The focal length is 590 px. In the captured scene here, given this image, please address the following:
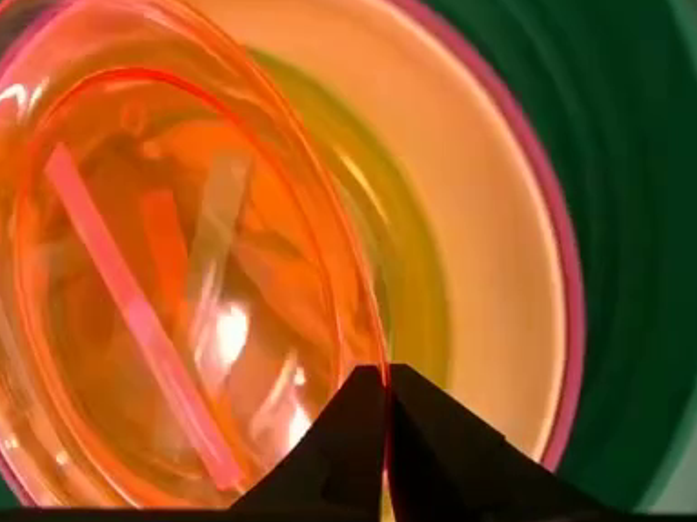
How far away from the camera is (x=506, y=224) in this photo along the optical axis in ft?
0.456

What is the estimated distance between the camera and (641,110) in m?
0.133

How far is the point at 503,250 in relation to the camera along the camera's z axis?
0.459 feet

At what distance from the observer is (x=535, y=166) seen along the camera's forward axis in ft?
0.449

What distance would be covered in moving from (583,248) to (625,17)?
5.1 centimetres

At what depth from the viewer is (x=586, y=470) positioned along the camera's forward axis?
5.71 inches

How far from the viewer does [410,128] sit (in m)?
0.142

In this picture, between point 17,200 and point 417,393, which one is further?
point 17,200

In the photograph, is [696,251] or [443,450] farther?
[696,251]

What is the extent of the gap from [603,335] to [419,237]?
50 mm

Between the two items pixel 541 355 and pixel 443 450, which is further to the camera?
pixel 541 355

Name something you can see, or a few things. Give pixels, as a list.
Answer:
- small magenta see-through plate (137,262)

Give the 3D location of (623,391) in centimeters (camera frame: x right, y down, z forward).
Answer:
(6.6, 3.1, 14.2)

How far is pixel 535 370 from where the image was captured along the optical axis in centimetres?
14.0

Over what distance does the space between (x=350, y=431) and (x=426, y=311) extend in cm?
7.2

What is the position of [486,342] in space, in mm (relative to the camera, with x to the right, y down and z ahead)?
(33, 20, 143)

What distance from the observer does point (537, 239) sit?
0.137m
